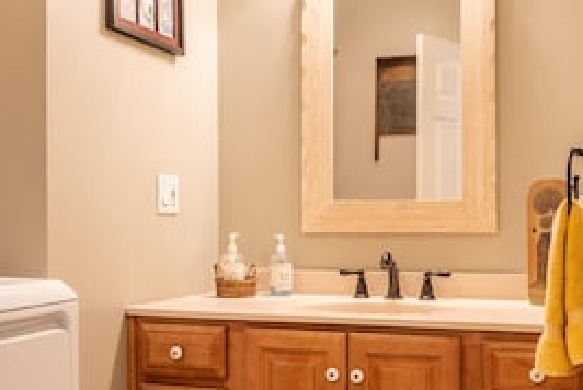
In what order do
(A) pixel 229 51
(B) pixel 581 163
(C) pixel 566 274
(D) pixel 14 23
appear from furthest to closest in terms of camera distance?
(A) pixel 229 51 → (B) pixel 581 163 → (D) pixel 14 23 → (C) pixel 566 274

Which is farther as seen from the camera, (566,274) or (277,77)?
(277,77)

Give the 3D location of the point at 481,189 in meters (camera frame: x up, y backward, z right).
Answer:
(0.02, -2.62, 0.63)

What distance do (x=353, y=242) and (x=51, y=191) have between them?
1.12 meters

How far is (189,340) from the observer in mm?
2323

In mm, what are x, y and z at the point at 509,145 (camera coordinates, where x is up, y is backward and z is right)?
(163, -2609, 724)

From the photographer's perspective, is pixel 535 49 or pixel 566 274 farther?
pixel 535 49

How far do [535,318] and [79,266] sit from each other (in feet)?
4.04

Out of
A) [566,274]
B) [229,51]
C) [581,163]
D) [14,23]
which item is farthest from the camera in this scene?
[229,51]

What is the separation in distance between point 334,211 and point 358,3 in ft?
2.40

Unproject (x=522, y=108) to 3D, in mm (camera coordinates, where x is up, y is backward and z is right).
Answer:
(285, -2593, 763)

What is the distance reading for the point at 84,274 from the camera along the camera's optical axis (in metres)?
2.18

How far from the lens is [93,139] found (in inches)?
87.6

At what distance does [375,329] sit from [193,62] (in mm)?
1203

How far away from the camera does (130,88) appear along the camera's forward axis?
2418 millimetres

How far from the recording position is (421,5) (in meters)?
2.70

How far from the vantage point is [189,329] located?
233 centimetres

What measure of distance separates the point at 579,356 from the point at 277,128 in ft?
4.88

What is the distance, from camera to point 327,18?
2.80m

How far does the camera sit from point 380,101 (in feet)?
8.95

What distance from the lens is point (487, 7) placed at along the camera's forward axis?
260 centimetres

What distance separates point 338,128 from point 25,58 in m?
1.13

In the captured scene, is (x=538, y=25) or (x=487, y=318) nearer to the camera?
(x=487, y=318)
